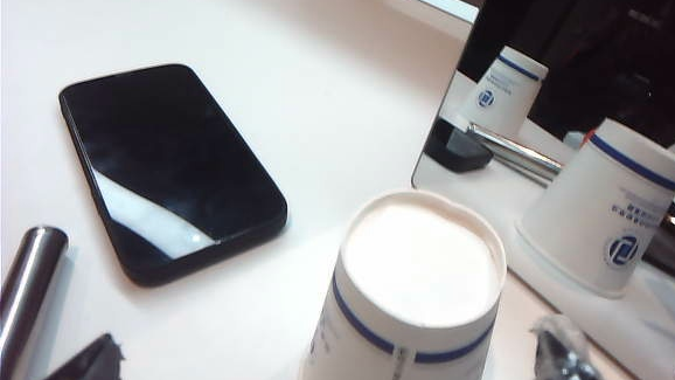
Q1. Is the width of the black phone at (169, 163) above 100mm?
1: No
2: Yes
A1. 1: No

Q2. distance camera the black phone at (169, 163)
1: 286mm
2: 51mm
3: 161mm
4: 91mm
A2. 1: 286mm

